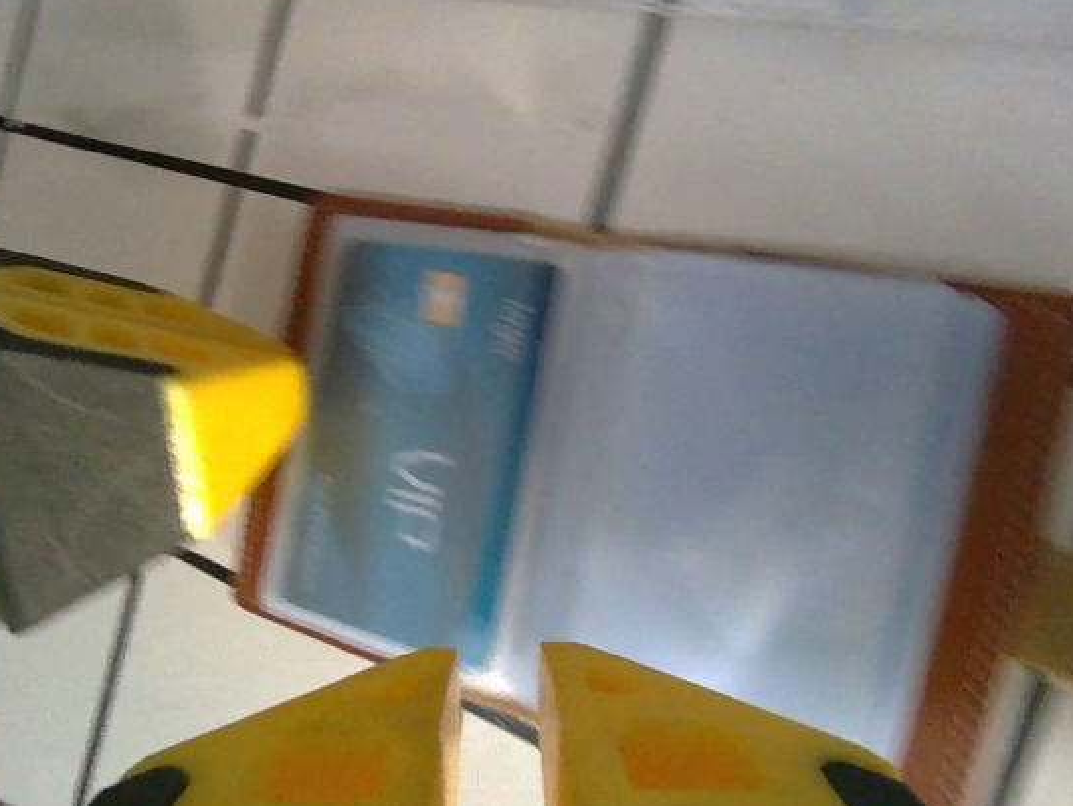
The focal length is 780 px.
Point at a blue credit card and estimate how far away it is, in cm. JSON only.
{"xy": [426, 375], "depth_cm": 17.0}
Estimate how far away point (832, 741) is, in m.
0.07
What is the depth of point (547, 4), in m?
0.17
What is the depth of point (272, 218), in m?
0.20
